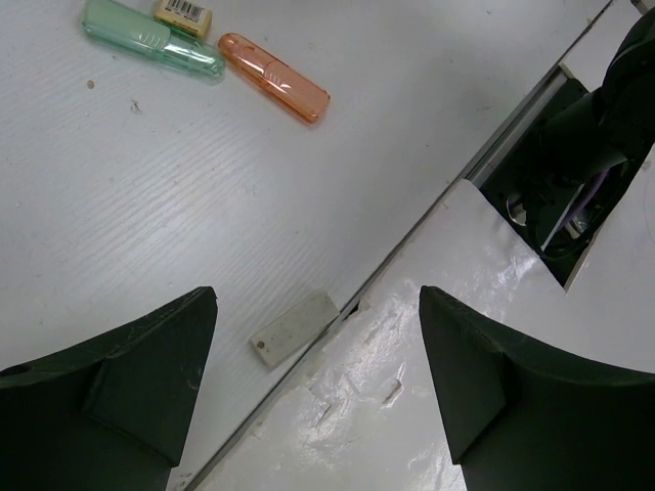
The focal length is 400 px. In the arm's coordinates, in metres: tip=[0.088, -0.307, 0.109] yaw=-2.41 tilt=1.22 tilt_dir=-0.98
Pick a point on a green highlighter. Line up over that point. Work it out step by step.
Green highlighter: pixel (110, 20)
Spot straight below the gripper: (264, 325)
Offset right in the picture ≈ -0.104 m
Offset up in the picture ≈ 0.177 m
Picture right, in the arm's axes = (cos(yaw), sin(yaw)) = (cos(-2.41), sin(-2.41)) = (-0.744, -0.668)
Picture up, in the arm's axes = (-sin(yaw), cos(yaw)) = (0.668, -0.744)
Move = offset right × picture right + offset up × picture up = -0.104 × (-0.744, -0.668) + 0.177 × (0.668, -0.744) = (0.196, -0.062) m
New position = tip + move = (0.088, -0.307) + (0.196, -0.062) = (0.284, -0.369) m
Length of the move = √(0.196² + (-0.062)²) = 0.206 m
Lined up to begin with (within 0.02 m)? 0.206 ≥ 0.02, so no
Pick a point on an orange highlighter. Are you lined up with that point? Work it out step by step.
Orange highlighter: pixel (297, 92)
Spot straight below the gripper: (264, 325)
Offset right in the picture ≈ 0.014 m
Offset up in the picture ≈ 0.158 m
Picture right, in the arm's axes = (cos(yaw), sin(yaw)) = (cos(-2.41), sin(-2.41)) = (-0.744, -0.668)
Picture up, in the arm's axes = (-sin(yaw), cos(yaw)) = (0.668, -0.744)
Move = offset right × picture right + offset up × picture up = 0.014 × (-0.744, -0.668) + 0.158 × (0.668, -0.744) = (0.095, -0.127) m
New position = tip + move = (0.088, -0.307) + (0.095, -0.127) = (0.183, -0.434) m
Length of the move = √(0.095² + (-0.127)²) = 0.159 m
Lined up (within 0.02 m)? 0.159 ≥ 0.02, so no
